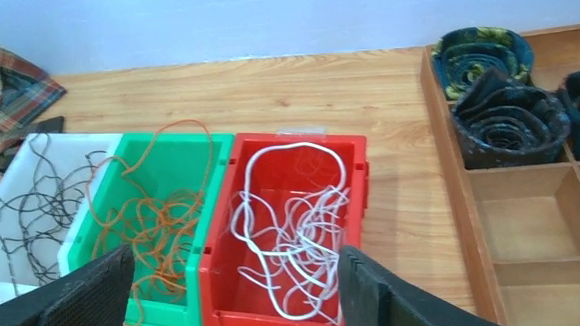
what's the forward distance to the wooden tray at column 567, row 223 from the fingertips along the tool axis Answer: Something like 14.0 cm.
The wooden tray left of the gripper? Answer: no
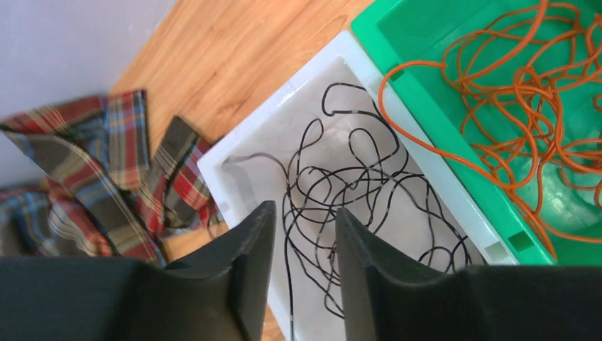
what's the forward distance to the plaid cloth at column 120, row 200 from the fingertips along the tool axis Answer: Something like 9.5 cm.
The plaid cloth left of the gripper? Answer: yes
